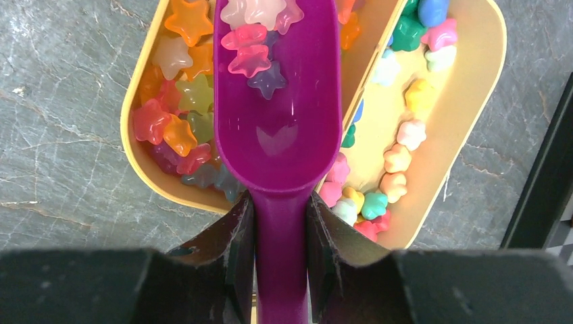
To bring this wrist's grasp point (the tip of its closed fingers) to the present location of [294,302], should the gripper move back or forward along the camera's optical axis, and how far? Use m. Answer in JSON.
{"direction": "back", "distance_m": 0.028}

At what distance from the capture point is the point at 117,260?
0.03 m

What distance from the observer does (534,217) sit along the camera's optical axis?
0.34 meters

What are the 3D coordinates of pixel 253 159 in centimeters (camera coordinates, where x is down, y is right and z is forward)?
(-0.2, -1.6, 14.2)

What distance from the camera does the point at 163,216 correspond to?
0.585 feet

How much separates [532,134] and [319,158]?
308 mm

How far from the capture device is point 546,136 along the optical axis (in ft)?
1.06

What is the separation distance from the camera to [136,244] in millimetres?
177

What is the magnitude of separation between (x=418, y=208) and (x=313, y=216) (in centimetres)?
14.1

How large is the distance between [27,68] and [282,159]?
124 millimetres

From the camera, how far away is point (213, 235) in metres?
0.09

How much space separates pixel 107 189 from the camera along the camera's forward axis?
0.16m

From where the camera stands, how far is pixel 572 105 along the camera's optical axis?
1.013 feet

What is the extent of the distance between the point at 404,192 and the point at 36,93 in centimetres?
23.2

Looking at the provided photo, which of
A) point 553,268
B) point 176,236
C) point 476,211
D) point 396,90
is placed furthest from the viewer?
point 476,211

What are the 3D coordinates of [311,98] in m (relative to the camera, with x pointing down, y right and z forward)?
(-0.034, 0.014, 0.152)

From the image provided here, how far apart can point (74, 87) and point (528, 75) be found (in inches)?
14.46

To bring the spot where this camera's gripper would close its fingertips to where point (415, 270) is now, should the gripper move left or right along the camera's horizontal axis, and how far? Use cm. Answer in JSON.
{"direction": "right", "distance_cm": 1.6}

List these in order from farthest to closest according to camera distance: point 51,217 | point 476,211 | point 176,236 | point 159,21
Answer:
point 476,211 → point 176,236 → point 51,217 → point 159,21

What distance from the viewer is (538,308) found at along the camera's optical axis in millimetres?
30

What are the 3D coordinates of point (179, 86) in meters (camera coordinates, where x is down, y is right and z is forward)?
(-0.038, -0.052, 0.144)

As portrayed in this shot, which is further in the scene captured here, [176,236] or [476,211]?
[476,211]

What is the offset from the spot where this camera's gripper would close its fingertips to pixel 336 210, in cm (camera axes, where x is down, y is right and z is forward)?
(1.5, 3.6, 4.8)

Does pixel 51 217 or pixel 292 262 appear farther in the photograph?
pixel 51 217

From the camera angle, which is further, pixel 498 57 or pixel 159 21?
pixel 498 57

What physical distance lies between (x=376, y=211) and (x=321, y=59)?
0.12 metres

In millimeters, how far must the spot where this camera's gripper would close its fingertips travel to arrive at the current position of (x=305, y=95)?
54
